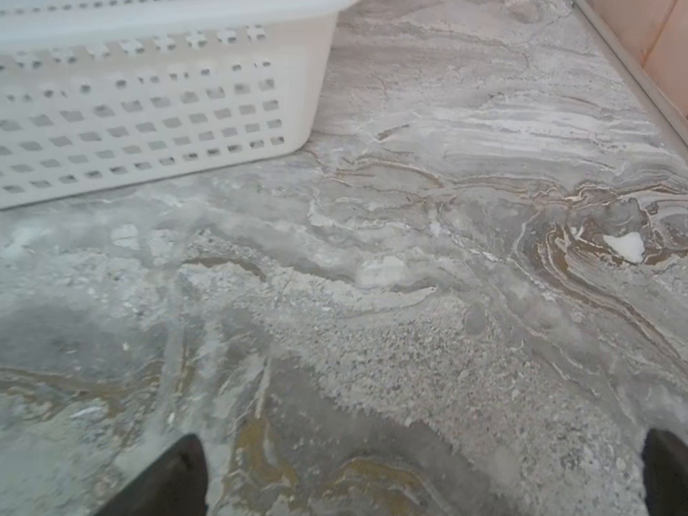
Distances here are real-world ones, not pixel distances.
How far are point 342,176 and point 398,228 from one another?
0.047 m

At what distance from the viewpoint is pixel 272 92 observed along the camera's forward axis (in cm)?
20.9

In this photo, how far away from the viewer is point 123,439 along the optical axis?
7.74 inches

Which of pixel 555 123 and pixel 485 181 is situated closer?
pixel 485 181

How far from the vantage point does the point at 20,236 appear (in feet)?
0.834

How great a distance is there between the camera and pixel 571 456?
17.3 centimetres

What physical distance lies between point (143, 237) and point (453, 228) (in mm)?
156

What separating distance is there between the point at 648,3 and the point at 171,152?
0.418 m

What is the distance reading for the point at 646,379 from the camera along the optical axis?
18.3 centimetres

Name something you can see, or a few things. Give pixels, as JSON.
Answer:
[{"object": "white perforated basket", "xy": [91, 17]}]

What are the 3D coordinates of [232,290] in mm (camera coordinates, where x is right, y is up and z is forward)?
(-50, -13, 227)

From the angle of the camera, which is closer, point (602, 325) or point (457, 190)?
point (602, 325)

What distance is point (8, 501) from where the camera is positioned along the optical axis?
19.0 centimetres

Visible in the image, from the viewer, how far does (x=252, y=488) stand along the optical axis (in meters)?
0.182

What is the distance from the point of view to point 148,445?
195mm

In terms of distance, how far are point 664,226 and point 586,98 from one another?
108mm

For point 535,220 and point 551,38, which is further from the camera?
point 551,38

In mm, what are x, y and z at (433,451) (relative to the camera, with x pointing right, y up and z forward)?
(36, -70, 180)
